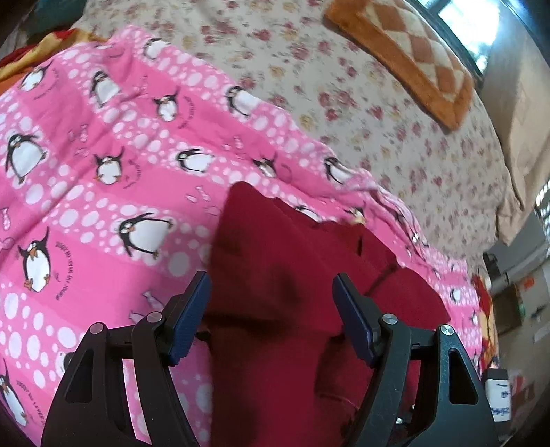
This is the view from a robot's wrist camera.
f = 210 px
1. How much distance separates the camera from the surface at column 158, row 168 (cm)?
The estimated depth of the surface at column 158, row 168 from the camera is 23.6 cm.
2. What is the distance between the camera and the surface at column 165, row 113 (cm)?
The distance from the camera to the surface at column 165, row 113 is 25.8 cm.
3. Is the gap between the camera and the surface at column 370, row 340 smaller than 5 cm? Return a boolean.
False
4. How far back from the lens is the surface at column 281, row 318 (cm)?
The surface at column 281, row 318 is at a depth of 16.5 cm.
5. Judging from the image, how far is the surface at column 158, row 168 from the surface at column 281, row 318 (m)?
As the crow flies, the surface at column 158, row 168 to the surface at column 281, row 318 is 0.223 m.
